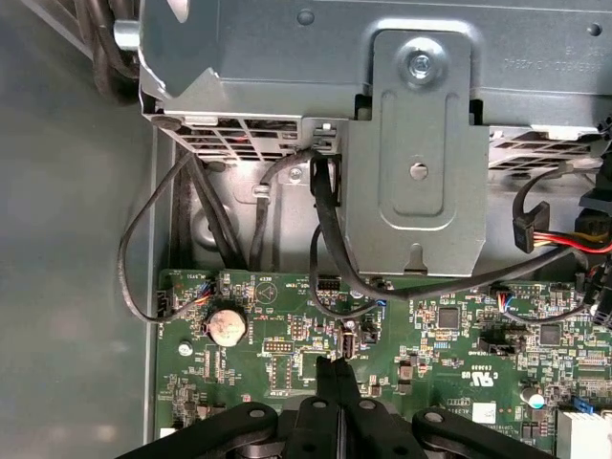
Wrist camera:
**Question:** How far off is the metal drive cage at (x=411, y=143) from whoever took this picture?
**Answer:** 13.0 cm

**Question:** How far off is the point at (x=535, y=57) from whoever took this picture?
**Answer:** 13.0 cm

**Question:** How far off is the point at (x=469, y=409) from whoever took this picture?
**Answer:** 21.4 cm

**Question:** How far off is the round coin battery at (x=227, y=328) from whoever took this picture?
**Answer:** 20.6 cm

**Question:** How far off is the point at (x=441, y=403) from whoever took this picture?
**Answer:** 21.3 cm

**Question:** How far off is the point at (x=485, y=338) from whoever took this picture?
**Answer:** 21.3 cm

